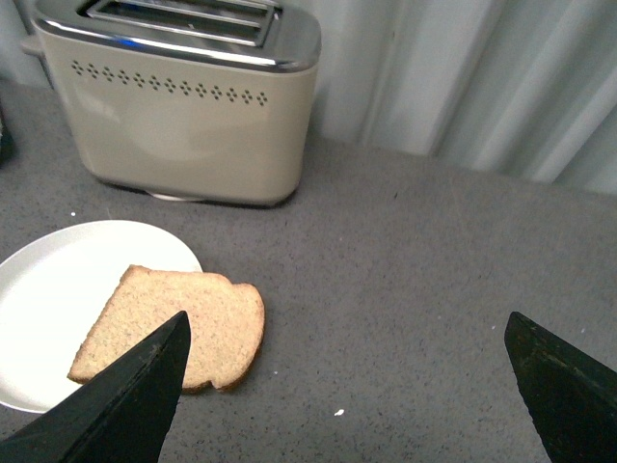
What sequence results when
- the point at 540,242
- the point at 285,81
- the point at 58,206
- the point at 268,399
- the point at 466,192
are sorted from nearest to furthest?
the point at 268,399 < the point at 285,81 < the point at 58,206 < the point at 540,242 < the point at 466,192

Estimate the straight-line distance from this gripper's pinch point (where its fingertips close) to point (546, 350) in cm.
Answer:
4.7

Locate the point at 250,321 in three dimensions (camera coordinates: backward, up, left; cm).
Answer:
(-31.4, -7.0, 4.8)

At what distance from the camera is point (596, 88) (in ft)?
1.67

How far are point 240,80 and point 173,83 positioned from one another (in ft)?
0.20

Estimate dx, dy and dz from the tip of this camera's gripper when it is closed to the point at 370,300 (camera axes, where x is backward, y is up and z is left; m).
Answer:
(-0.289, -0.043, -0.054)

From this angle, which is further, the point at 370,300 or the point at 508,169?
the point at 508,169

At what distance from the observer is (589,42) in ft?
1.59

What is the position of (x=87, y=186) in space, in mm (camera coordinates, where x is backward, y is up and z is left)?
(-439, 57, 256)

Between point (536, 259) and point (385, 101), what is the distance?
0.31 m

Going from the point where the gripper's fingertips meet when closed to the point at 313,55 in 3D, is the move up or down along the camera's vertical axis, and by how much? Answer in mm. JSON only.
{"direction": "up", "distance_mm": 186}

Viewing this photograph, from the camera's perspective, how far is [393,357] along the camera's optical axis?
0.35 meters

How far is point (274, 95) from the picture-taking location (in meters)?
0.34

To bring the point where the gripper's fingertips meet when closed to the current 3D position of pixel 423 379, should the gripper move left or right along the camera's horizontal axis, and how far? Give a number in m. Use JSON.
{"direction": "right", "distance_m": 0.094}

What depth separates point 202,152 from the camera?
386 millimetres

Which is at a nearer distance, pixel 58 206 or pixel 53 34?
pixel 53 34

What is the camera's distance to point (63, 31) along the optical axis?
307 mm

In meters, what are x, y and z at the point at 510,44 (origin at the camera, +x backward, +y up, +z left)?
(-0.503, 0.253, -0.266)

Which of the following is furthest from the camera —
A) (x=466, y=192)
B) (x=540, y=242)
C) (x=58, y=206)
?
(x=466, y=192)

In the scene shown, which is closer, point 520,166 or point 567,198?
point 567,198

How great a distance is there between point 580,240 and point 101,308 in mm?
579

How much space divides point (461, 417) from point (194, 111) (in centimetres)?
35.7

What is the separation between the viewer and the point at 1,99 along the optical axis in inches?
20.63

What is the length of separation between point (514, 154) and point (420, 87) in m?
0.20

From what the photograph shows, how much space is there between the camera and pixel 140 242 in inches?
15.20

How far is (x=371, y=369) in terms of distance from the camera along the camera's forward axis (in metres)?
0.34

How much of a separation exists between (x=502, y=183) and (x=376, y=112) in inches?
8.68
